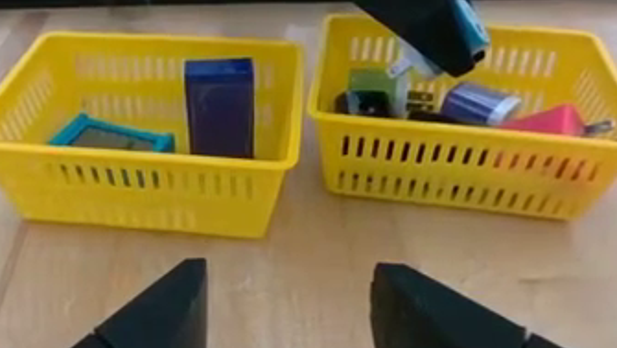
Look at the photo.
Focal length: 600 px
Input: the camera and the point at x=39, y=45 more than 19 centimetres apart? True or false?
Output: true
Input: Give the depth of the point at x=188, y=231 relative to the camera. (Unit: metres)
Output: roughly 0.284 metres
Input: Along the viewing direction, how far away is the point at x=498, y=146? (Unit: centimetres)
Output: roughly 27.9 centimetres
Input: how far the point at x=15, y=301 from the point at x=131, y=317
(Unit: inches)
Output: roughly 8.1 inches
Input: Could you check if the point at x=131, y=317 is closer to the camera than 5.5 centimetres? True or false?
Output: false
